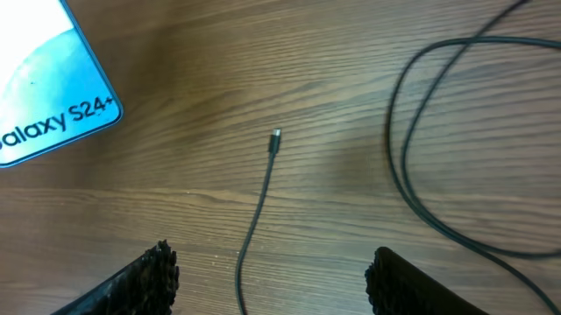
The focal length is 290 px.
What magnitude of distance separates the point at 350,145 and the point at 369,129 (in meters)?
0.026

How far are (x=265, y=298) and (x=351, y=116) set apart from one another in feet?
0.772

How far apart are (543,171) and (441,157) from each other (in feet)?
0.265

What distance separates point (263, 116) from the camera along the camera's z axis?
12.81 inches

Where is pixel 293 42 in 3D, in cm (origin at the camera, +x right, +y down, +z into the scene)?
(1.7, -12.4, 30.9)

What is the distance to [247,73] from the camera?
0.328 meters

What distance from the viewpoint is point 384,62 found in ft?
0.926

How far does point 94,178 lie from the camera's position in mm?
412

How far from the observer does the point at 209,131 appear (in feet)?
1.143

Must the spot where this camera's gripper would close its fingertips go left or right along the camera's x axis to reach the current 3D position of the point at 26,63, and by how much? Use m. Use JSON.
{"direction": "left", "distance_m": 0.135}

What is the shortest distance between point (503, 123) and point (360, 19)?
16.6 cm

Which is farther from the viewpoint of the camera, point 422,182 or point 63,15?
point 422,182

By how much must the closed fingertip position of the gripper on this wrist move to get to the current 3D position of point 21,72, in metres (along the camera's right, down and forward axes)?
(-0.138, -0.080, 0.057)

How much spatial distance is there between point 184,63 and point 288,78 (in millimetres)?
138

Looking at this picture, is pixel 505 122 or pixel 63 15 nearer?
pixel 63 15

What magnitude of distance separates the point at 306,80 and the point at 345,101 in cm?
4.9

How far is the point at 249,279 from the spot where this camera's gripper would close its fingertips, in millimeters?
277

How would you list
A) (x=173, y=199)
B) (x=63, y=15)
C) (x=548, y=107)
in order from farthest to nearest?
1. (x=173, y=199)
2. (x=548, y=107)
3. (x=63, y=15)

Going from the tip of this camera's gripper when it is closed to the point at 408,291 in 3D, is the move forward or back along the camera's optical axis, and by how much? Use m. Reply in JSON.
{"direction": "back", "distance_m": 0.024}

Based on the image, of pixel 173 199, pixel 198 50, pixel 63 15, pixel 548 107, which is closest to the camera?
pixel 63 15

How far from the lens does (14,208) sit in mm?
472

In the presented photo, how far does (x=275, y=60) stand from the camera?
1.040ft

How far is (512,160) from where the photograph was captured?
254 mm

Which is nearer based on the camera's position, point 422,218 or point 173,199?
point 422,218

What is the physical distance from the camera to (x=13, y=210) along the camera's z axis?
47.3 centimetres

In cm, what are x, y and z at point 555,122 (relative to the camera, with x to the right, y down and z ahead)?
(23.9, -2.9, 24.3)

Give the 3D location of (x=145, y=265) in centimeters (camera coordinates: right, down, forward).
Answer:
(-3.5, 2.9, 7.5)
